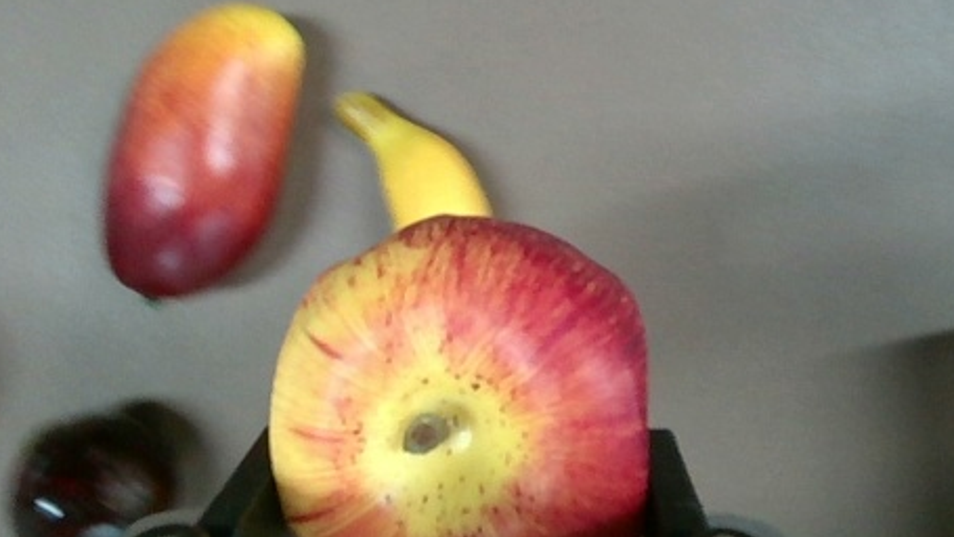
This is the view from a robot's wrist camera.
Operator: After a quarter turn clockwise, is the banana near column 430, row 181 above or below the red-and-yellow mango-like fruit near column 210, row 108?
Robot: below
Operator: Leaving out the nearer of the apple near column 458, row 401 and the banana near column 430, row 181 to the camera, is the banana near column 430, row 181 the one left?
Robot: yes
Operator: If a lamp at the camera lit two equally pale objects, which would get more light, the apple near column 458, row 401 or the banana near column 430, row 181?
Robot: the apple
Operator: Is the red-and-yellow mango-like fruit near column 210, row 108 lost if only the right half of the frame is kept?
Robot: yes
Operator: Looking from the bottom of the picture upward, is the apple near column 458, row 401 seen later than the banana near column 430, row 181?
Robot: no
